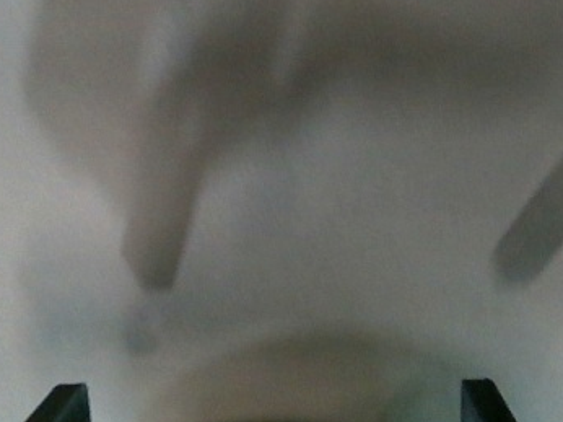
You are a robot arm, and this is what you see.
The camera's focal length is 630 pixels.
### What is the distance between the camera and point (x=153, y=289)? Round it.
17 cm

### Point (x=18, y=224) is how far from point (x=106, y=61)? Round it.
5 cm

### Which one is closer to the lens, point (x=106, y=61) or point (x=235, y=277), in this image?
Point (x=106, y=61)

